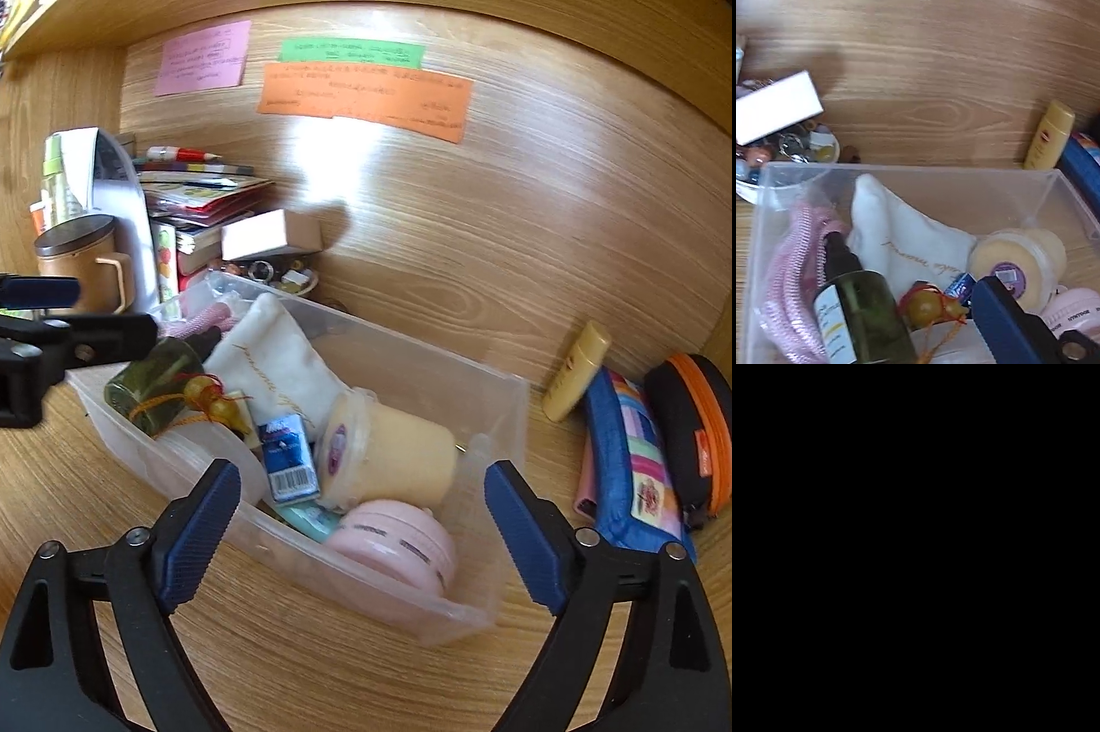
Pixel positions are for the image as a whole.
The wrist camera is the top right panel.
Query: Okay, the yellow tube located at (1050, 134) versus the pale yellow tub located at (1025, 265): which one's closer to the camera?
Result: Going with the pale yellow tub.
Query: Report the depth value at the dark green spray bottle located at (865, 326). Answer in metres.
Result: Around 0.135 m.
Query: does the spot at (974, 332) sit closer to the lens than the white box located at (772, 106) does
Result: yes
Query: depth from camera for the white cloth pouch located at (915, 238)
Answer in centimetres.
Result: Approximately 22.3 cm.
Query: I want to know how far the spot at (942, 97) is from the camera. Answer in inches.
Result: 14.2 in from the camera.
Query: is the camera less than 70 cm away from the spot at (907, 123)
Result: yes
